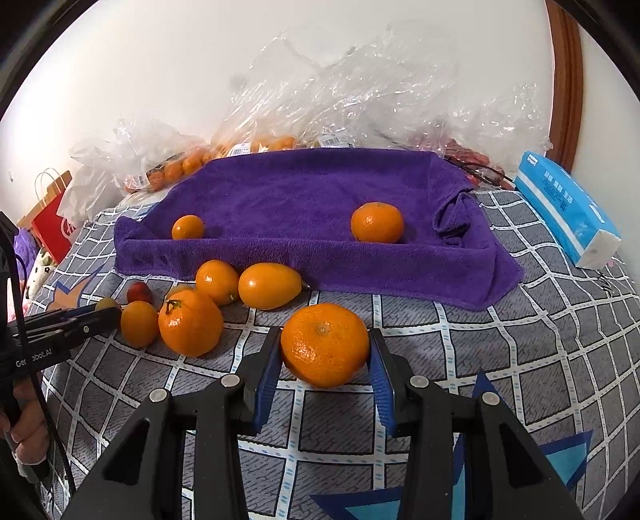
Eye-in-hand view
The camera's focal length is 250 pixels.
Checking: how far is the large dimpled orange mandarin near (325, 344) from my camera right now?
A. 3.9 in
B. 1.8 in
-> A. 3.9 in
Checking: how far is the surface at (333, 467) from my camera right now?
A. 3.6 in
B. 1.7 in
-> A. 3.6 in
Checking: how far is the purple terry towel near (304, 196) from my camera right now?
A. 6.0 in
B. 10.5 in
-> B. 10.5 in
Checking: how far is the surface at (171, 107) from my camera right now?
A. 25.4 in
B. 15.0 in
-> B. 15.0 in
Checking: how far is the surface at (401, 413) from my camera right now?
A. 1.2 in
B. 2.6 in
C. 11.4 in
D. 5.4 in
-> B. 2.6 in
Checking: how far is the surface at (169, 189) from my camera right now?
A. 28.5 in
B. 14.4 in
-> B. 14.4 in
